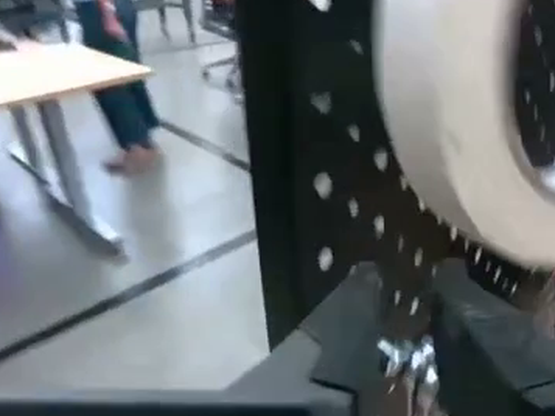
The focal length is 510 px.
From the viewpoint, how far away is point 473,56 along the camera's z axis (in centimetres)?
11.9

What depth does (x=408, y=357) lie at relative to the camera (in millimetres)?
196

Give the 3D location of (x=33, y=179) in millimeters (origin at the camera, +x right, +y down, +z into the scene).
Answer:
(-1371, -166, 3137)

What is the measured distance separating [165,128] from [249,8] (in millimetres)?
3746

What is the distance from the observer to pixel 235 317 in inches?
75.48

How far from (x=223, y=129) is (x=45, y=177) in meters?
1.133

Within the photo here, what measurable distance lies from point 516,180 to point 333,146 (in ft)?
0.176

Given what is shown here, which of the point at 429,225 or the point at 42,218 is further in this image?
the point at 42,218

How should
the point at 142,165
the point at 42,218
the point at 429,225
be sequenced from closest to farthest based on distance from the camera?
1. the point at 429,225
2. the point at 42,218
3. the point at 142,165

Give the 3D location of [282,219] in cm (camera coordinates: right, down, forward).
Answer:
(0.2, 0.3, 14.3)

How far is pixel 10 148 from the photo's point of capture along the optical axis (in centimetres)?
355.6

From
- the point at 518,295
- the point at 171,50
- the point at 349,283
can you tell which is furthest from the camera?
the point at 171,50

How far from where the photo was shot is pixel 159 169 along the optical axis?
314.4 centimetres

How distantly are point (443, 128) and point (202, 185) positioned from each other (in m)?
2.820

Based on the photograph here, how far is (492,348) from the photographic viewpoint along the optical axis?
6.6 cm

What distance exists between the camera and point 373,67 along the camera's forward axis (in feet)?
0.446

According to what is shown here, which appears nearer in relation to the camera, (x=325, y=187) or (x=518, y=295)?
(x=325, y=187)

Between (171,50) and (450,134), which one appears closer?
(450,134)

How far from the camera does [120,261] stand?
230.7 cm

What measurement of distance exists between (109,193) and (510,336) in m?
2.992

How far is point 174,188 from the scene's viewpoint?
9.563 ft

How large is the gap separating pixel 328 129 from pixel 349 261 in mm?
48

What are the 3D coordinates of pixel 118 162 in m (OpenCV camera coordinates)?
(-0.929, -0.276, 3.210)
